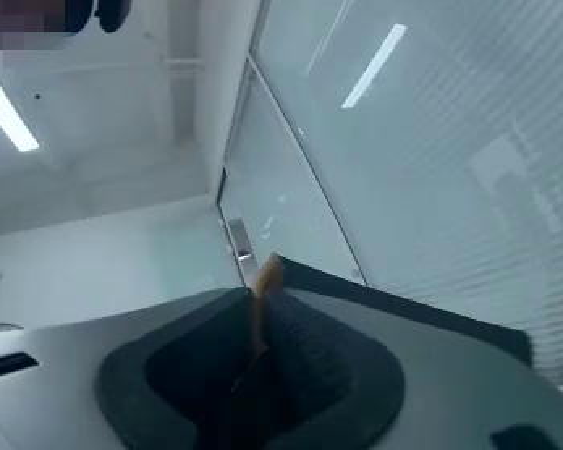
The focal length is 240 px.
Depth to pixel (232, 219), please.
roughly 2.66 m
Depth to pixel (38, 123), please.
roughly 1.67 m
Depth to pixel (63, 130), please.
roughly 1.94 m
Depth to pixel (248, 70), please.
roughly 1.15 m
